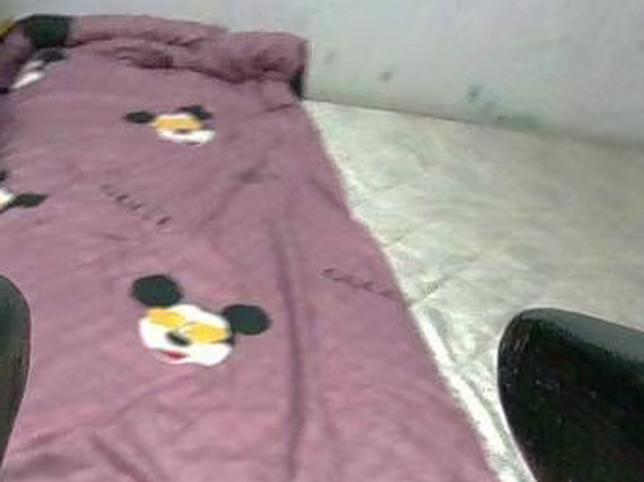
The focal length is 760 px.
> How far off is the surface at (136, 212) from the surface at (255, 258) (mm)? No need to be exact. Answer in JSON.
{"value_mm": 158}
> From where the camera is, is the surface at (255, 258) the more distant one compared to the surface at (379, 201)? Answer in JSON.
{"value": false}
> Camera distance of the surface at (310, 293) (mm)? No need to be exact. Answer in JSON.
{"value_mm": 825}
> Where along the depth axis is the surface at (192, 199), counting from the camera (mm)? No need to be exact. Answer in JSON.
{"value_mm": 953}
> So which is further, the surface at (108, 41) or the surface at (151, 234)? Answer in JSON.
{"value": "surface at (108, 41)"}
